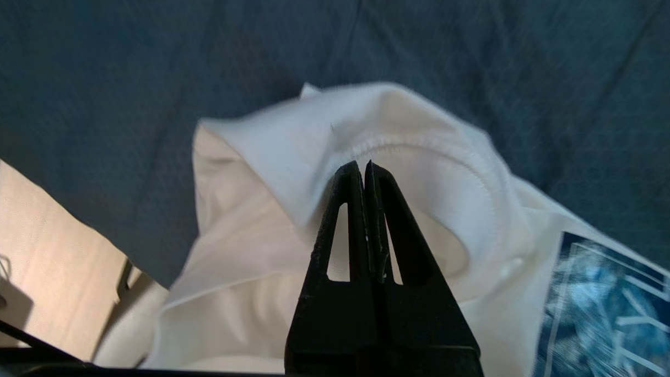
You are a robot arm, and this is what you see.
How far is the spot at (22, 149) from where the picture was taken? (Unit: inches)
9.3 in

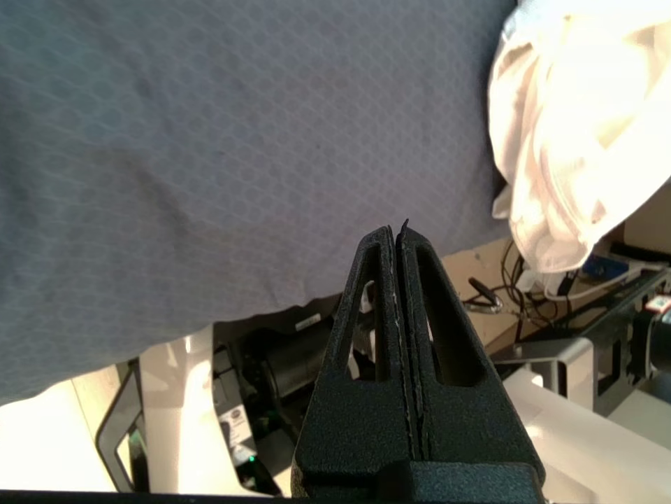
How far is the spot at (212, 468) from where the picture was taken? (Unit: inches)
20.7 in

